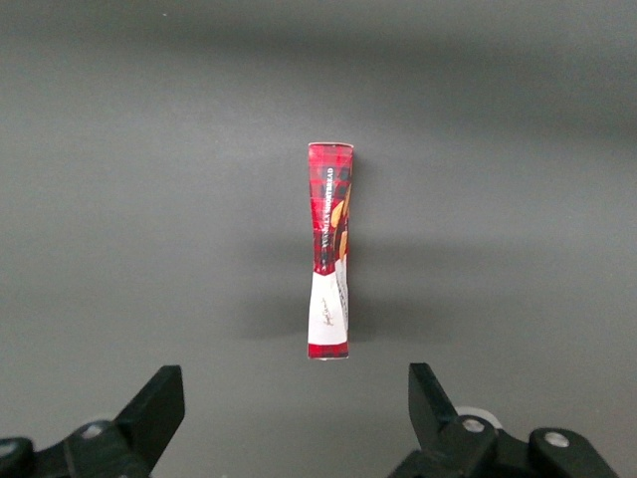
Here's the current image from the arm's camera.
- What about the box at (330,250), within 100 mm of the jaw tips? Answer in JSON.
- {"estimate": false}
